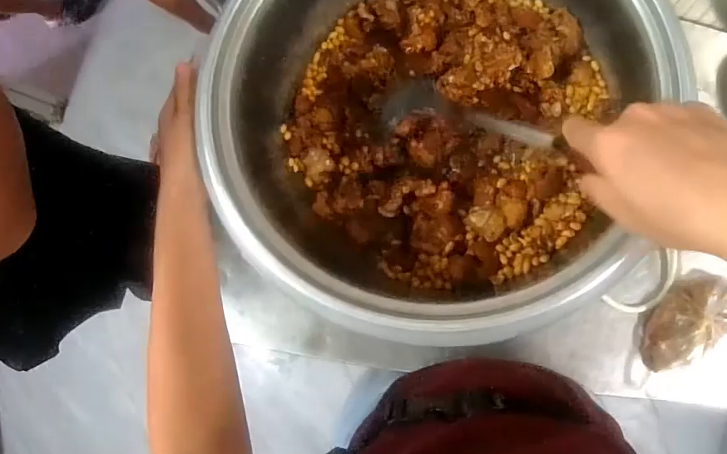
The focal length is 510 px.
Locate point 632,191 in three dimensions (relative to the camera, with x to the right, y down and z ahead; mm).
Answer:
(118, -17, 203)

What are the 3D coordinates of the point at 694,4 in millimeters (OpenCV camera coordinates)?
(401, -296, 502)

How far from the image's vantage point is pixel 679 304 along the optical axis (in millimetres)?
497

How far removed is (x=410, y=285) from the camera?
449 millimetres

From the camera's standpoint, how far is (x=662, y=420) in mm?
1203

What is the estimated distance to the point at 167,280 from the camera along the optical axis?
360mm

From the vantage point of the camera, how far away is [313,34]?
19.40 inches

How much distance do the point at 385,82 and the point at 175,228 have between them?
0.24 m

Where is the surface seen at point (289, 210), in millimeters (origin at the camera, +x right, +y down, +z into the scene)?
(-70, -16, 480)

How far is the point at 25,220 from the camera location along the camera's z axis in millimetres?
392

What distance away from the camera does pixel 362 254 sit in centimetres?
48.1

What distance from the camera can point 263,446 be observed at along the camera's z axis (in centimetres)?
123.0

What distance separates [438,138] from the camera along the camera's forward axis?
18.52 inches
